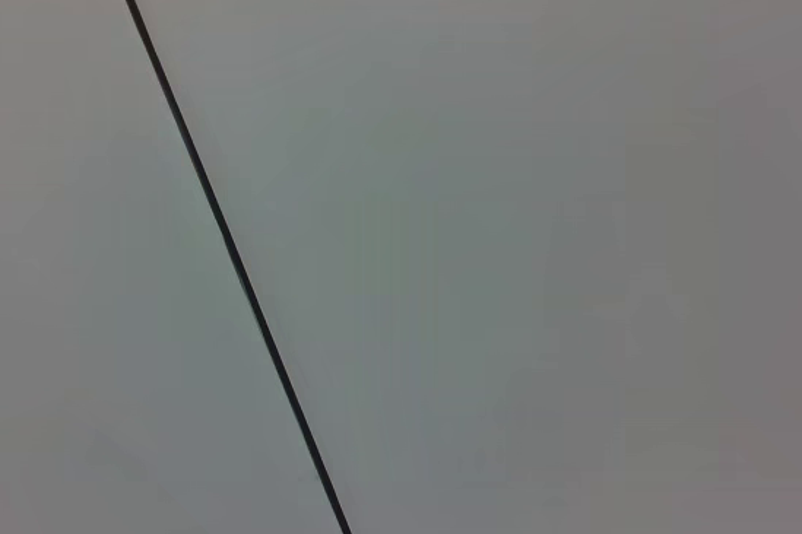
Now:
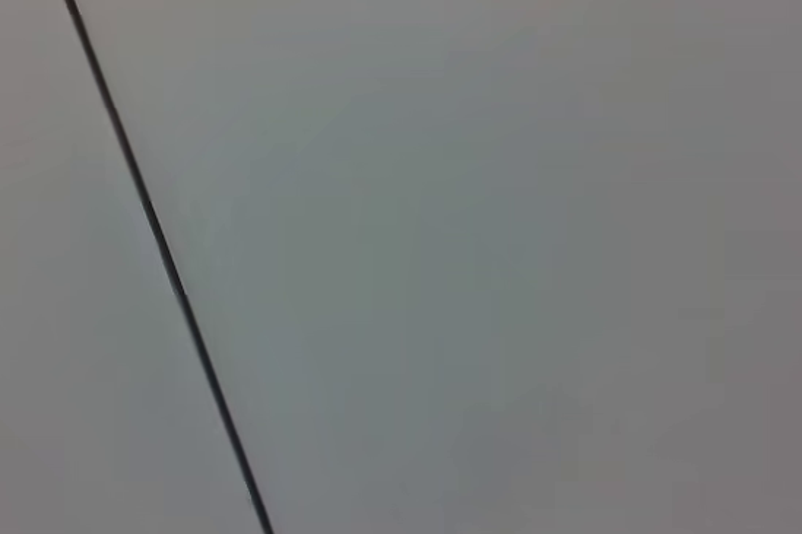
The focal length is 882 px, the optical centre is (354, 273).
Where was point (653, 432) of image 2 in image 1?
[699, 395]
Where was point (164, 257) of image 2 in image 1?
[229, 247]
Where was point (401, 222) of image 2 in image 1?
[450, 206]
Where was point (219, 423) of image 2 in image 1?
[286, 401]
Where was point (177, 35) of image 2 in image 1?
[235, 40]
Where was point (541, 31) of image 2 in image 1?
[578, 20]
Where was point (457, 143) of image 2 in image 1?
[502, 129]
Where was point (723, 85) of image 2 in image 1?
[754, 63]
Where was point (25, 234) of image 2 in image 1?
[100, 230]
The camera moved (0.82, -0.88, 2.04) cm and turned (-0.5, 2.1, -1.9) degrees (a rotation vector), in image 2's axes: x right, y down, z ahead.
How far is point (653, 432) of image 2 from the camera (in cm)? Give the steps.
Match in image 1: (699, 395)
Lens distortion: small
Corrected for the turn = (699, 395) rotated by (0.5, -2.1, 1.9) degrees = (658, 396)
Shift in y = 396 - 432 = -36 px
Pixels from centre = 396 - 273 = 123 px
Depth = (focal length * move down - pixels from centre * move ahead) / shift = (882 * (-0.88) - 123 * 2.04) / (-36) = (-776.16 - 250.92) / (-36) = -1027.08 / (-36) = 28.5 cm
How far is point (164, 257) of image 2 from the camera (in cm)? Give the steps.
Match in image 1: (229, 247)
Lens distortion: small
Corrected for the turn = (229, 247) rotated by (0.5, -2.1, 1.9) degrees = (197, 234)
Shift in x = 197 - 164 = 33 px
Pixels from centre = 197 - 354 = -157 px
Depth = (focal length * move right - pixels from centre * move ahead) / shift = (882 * 0.82 - (-157) * 2.04) / 33 = (723.24 - (-320.28)) / 33 = 1043.52 / 33 = 31.6 cm
